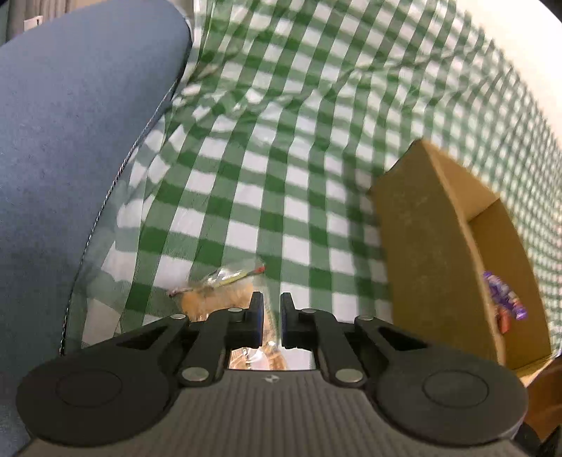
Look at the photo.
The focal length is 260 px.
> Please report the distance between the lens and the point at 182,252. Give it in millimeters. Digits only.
236
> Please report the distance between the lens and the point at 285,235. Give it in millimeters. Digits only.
294
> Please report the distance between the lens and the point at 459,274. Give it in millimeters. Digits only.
212
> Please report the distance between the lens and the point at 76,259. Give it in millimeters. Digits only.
146
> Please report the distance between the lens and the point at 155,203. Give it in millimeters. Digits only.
249
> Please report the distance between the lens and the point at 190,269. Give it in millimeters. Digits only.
231
